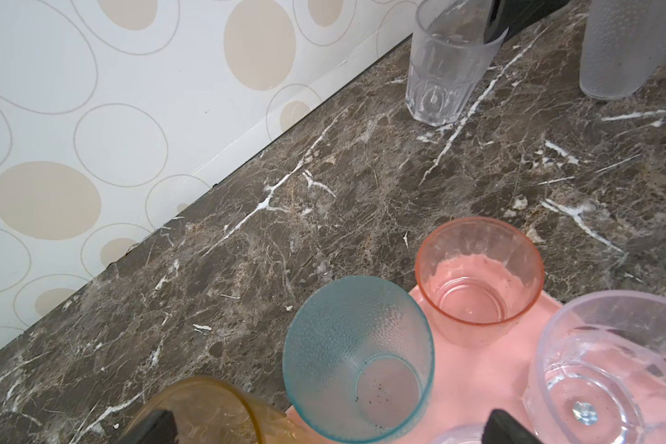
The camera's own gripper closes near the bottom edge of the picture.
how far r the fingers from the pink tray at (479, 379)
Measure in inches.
7.3 in
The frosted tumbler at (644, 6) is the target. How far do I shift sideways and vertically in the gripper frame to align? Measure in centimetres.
26.3 cm to the right, 14.0 cm up
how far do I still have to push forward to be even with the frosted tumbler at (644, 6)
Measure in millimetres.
250 mm
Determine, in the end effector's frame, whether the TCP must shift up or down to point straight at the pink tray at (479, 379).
down
